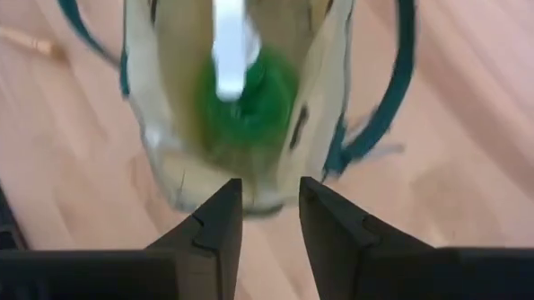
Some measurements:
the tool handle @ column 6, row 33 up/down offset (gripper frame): 5.3 centimeters up.
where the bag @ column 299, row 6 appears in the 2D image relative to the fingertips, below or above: Above.
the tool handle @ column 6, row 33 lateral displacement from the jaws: 28.8 centimeters to the left.
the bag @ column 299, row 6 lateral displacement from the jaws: 4.3 centimeters to the right.
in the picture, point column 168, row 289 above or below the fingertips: Below.
